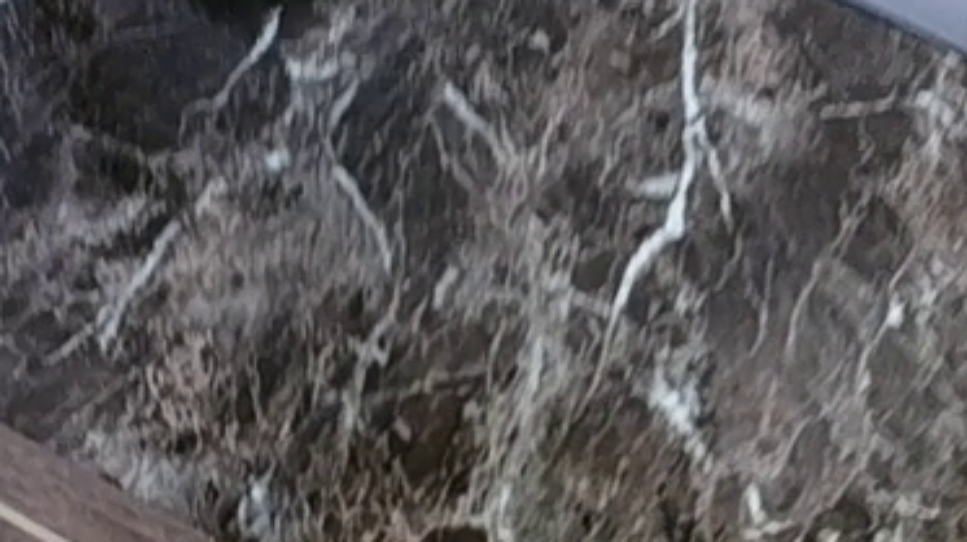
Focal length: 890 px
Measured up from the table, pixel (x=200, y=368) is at zero centimetres.
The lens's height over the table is twenty-three centimetres.
